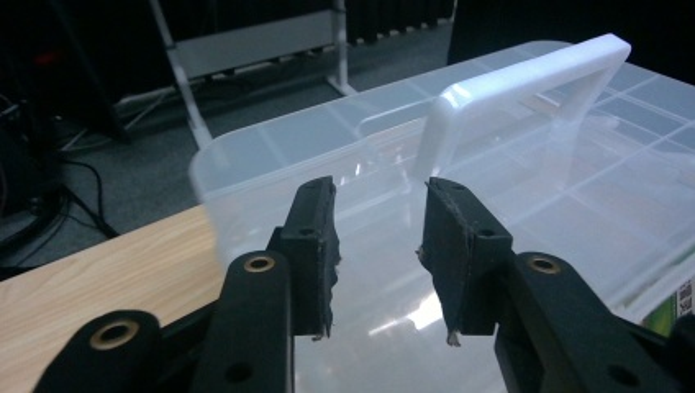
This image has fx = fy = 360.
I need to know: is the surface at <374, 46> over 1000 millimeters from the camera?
yes
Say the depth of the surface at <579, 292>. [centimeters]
6.3 centimeters
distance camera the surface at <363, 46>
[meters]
2.276 meters
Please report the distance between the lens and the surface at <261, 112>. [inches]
67.5 inches
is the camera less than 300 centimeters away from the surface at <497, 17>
yes
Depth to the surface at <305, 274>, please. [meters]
0.077 meters
